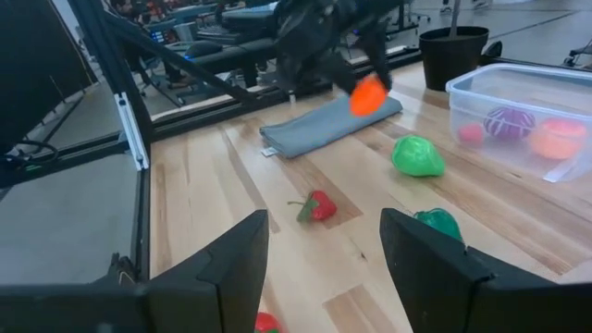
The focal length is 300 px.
- the purple striped toy left-right offset (m; use signs: + is right): +0.227
